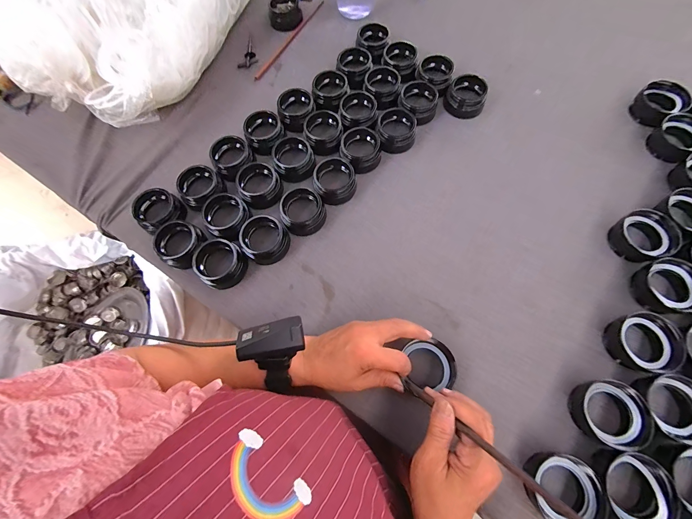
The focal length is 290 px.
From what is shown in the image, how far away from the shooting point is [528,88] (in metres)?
0.52

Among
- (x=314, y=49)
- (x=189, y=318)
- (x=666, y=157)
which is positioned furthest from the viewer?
(x=189, y=318)

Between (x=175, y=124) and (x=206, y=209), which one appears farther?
(x=175, y=124)

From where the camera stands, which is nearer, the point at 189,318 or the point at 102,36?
the point at 102,36

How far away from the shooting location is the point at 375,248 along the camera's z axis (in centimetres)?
43.3

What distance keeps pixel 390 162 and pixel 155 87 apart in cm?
37.7

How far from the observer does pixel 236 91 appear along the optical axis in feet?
1.78

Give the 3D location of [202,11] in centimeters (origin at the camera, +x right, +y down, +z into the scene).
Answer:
(-22.5, -38.8, 46.1)

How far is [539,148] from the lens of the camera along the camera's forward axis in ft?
1.59

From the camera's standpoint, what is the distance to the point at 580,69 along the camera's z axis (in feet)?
1.75

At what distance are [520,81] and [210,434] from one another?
0.68m

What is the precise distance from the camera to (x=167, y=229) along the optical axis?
417mm

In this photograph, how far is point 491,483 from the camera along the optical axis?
0.26 m

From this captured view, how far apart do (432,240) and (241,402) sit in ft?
1.07

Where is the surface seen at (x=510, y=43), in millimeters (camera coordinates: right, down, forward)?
(315, -415, 565)

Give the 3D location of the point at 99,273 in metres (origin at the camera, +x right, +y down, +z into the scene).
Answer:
(-0.724, 0.042, 0.865)

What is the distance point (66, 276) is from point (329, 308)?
2.695 ft

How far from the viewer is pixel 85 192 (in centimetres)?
49.3

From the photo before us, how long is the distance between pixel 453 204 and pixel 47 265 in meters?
0.96

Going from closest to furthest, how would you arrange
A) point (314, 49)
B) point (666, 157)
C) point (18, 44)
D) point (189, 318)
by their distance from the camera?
point (18, 44) < point (666, 157) < point (314, 49) < point (189, 318)

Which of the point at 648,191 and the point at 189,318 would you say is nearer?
the point at 648,191

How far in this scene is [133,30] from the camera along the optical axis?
41.9 cm

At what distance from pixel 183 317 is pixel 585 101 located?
99.3 cm
